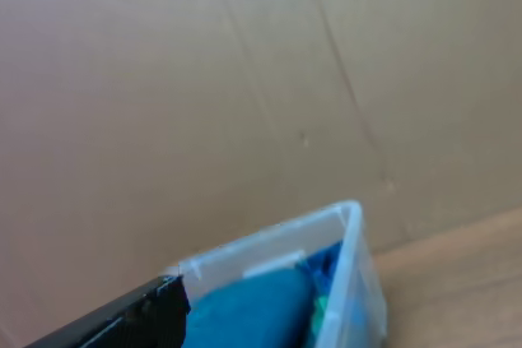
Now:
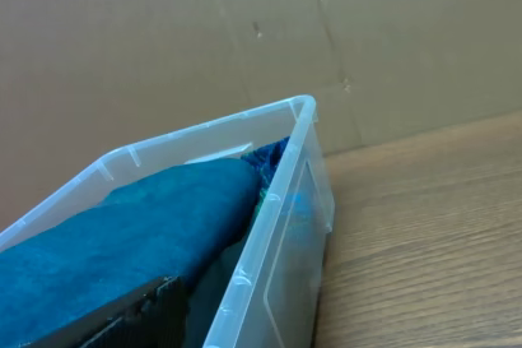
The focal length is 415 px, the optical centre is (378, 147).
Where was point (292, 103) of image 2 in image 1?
[340, 212]
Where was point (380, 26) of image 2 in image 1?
[415, 127]
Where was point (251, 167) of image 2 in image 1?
[305, 276]
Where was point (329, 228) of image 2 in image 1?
[383, 334]
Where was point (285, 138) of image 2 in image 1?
[335, 244]
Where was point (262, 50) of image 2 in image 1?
[309, 158]
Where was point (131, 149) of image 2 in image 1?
[194, 264]
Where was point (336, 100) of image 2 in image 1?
[380, 198]
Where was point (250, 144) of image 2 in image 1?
[301, 251]
